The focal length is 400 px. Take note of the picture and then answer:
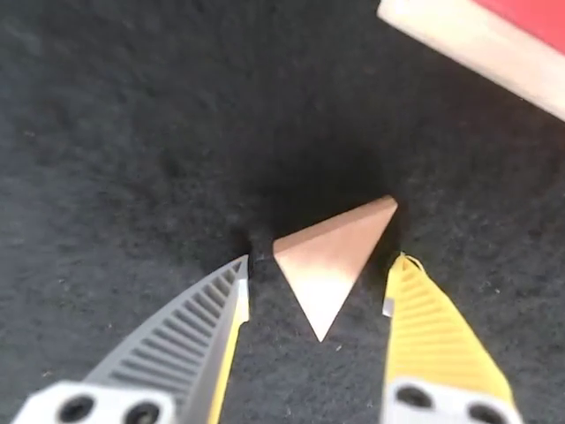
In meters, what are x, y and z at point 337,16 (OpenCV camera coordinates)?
(0.014, -0.041, 0.088)

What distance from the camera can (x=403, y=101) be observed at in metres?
0.095

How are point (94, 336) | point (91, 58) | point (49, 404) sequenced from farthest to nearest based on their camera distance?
point (94, 336) → point (91, 58) → point (49, 404)

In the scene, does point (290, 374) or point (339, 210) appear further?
point (290, 374)

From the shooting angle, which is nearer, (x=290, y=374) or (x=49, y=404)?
(x=49, y=404)

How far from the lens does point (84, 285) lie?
0.378 ft

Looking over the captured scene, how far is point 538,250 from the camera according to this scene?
0.114m

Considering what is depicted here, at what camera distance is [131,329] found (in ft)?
0.400

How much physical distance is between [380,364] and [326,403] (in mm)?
24

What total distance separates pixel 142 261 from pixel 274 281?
0.123 feet

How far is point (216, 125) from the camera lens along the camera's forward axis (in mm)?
97

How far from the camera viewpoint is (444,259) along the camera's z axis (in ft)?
0.376

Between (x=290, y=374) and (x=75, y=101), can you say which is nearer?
(x=75, y=101)

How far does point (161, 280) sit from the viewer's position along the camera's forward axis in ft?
0.378

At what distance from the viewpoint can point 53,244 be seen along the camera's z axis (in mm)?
109

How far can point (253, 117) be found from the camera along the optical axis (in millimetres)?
96

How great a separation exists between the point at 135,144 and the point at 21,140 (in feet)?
0.088

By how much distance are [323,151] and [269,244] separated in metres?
0.030

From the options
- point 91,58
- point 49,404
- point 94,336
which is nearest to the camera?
point 49,404

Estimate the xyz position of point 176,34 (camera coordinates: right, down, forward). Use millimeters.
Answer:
(-21, -38, 88)

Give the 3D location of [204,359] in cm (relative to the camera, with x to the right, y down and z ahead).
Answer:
(-1.5, 3.3, 8.6)

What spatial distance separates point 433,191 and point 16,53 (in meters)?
0.105

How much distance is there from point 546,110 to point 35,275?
14.1 centimetres
